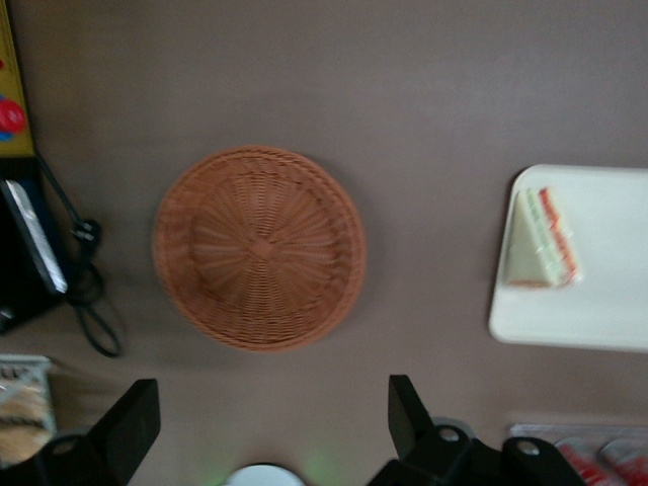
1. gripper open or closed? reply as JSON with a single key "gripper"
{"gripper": "open"}
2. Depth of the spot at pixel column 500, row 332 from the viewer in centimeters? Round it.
61 centimeters
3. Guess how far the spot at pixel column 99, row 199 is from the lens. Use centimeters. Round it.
58 centimeters
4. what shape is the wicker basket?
The wicker basket is round.
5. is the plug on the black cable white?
no, it's black
